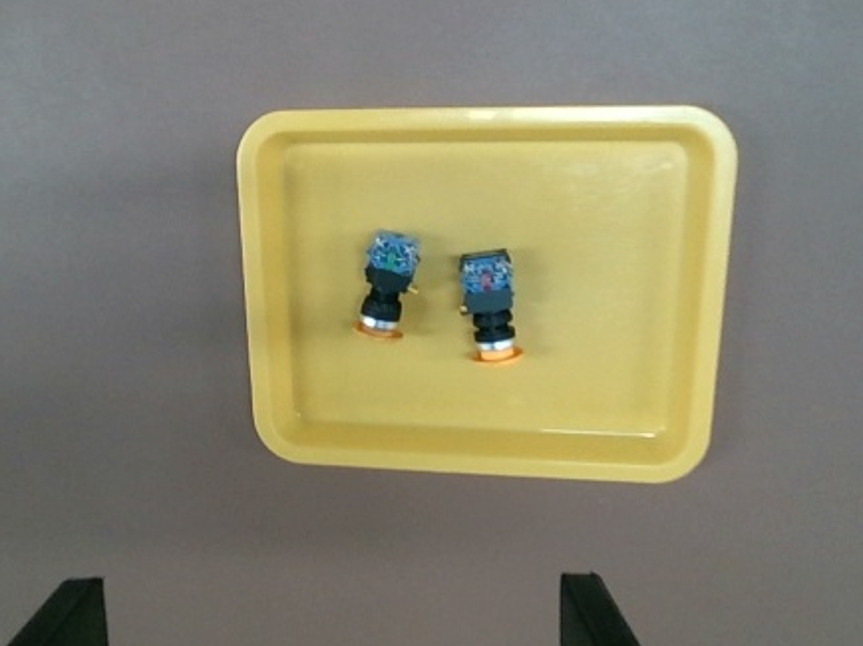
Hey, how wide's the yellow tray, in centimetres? 33.3
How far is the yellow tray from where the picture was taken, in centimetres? 53.4
